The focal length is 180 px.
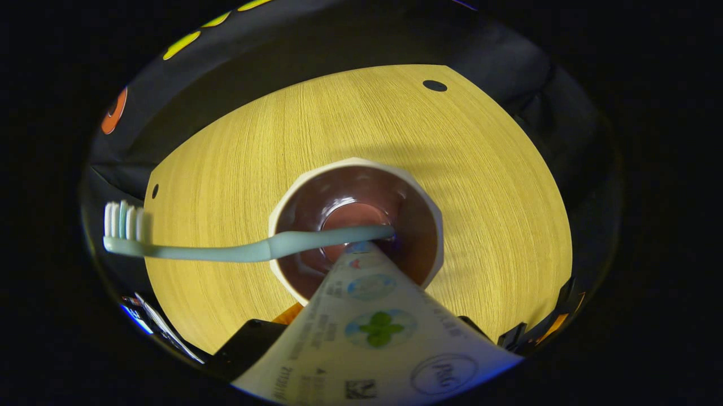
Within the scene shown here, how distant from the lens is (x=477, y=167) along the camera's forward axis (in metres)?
0.22

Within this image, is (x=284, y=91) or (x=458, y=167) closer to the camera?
(x=458, y=167)

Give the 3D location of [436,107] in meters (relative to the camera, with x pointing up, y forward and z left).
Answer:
(0.202, 0.255, -0.136)

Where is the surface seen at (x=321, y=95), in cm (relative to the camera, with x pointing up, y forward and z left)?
(24.9, 28.3, 7.5)

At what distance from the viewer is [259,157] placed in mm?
257

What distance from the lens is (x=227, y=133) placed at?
0.921ft

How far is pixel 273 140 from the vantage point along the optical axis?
26.3 centimetres

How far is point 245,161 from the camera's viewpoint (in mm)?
258

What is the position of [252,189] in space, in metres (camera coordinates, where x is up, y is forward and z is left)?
(0.031, 0.242, 0.166)

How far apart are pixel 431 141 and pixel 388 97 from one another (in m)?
0.13

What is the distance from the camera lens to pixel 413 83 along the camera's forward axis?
0.906 feet

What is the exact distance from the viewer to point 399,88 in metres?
0.27

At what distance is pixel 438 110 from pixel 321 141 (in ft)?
0.69

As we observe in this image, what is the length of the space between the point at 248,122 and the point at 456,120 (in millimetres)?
405

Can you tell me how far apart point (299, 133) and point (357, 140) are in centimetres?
10.0

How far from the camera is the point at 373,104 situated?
0.869 feet

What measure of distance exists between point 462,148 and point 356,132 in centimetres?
16.6

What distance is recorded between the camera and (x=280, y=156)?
0.828ft

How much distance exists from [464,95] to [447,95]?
0.167 feet
